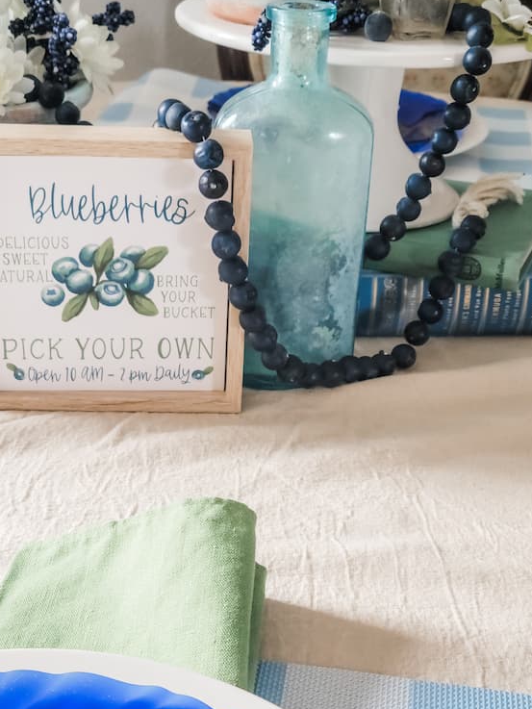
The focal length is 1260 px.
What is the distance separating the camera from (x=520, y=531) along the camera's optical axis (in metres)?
0.78

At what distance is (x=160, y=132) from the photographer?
872 mm

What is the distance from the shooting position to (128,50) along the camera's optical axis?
2.35m

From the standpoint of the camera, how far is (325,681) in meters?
0.63

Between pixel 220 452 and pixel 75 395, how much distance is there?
4.8 inches

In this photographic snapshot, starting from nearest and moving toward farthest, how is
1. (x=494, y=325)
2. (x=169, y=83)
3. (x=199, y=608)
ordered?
(x=199, y=608) < (x=494, y=325) < (x=169, y=83)

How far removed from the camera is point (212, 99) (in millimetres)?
1207

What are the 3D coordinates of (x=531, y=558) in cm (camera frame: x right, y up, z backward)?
(16, -12, -75)

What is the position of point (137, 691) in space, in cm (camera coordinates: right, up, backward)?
(-5, -14, -50)

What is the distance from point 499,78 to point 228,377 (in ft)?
4.30

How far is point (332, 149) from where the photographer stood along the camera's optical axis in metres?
0.88

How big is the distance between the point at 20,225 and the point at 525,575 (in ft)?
1.36

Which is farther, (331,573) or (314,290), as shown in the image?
(314,290)

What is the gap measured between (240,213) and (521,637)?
0.35m

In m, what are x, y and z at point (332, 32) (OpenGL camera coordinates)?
(0.05, 0.24, -1.00)

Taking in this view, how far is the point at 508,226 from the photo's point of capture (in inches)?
42.8

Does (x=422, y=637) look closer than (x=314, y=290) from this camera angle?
Yes

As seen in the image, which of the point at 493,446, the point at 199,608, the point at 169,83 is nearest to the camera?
the point at 199,608

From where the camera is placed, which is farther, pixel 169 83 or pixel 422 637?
pixel 169 83

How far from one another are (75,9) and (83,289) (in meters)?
0.25

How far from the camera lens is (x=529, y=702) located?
62 cm

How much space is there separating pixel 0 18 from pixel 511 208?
0.46m

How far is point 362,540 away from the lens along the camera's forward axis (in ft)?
2.49
